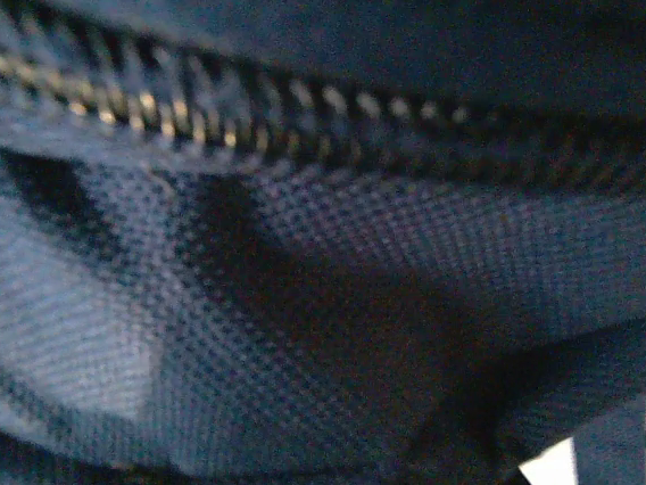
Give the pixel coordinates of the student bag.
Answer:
(317, 301)

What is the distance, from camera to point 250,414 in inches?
2.55

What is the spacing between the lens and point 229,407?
0.211 ft

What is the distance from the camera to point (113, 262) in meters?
0.061

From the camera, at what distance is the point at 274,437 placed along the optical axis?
66 millimetres
